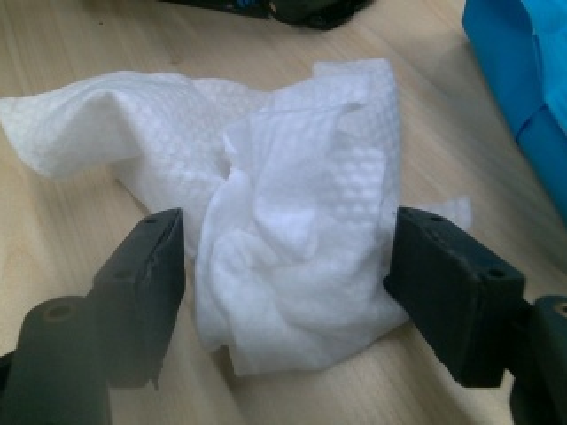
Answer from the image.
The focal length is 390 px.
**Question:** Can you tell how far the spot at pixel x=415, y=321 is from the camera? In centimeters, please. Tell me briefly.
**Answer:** Maybe 8.1 centimeters.

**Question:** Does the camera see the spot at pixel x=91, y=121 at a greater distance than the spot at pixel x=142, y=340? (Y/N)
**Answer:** Y

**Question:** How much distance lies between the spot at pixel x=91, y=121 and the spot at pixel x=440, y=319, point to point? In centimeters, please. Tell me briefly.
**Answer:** Around 9.1 centimeters.

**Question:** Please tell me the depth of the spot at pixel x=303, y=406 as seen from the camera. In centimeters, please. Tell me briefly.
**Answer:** Somewhere near 9.5 centimeters.

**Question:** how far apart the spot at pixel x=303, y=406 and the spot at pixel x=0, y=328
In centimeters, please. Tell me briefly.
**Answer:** Around 9.0 centimeters.

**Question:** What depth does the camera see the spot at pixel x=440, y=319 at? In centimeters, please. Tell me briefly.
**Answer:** I'd estimate 7.3 centimeters.

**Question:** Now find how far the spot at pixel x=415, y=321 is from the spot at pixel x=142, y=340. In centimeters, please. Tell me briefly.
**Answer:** It's about 5.4 centimeters.

